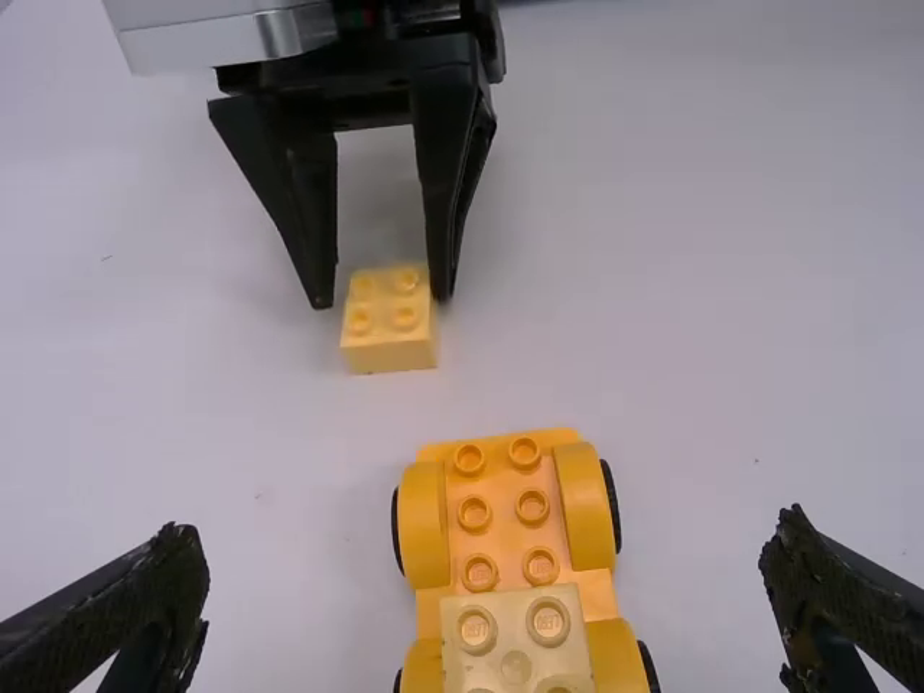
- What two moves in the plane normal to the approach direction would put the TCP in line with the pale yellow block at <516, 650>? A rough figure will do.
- 1 centimetre to the right, 4 centimetres down
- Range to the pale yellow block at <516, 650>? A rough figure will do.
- Roughly 12 centimetres
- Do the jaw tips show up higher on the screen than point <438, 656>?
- Yes
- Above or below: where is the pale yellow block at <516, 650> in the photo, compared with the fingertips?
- Below
